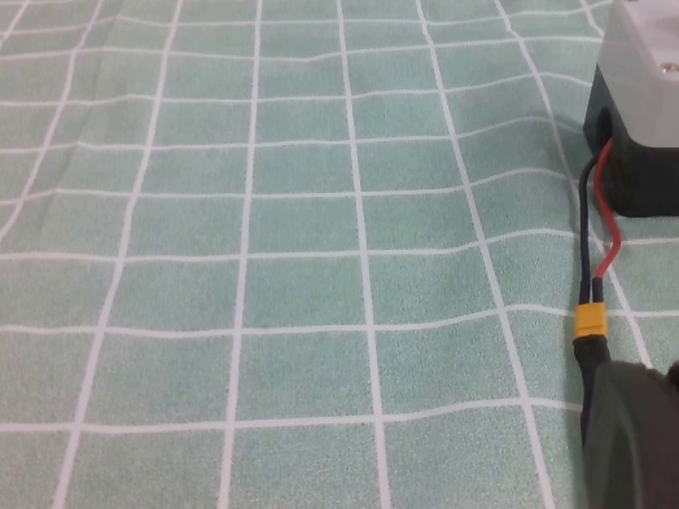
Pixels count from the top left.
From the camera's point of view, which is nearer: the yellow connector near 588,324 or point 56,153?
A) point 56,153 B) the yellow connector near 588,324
B
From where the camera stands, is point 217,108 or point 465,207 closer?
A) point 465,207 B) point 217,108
A
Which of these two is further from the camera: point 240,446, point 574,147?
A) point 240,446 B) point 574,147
B
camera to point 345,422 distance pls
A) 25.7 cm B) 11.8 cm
A
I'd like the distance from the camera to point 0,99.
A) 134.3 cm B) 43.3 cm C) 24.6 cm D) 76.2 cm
B
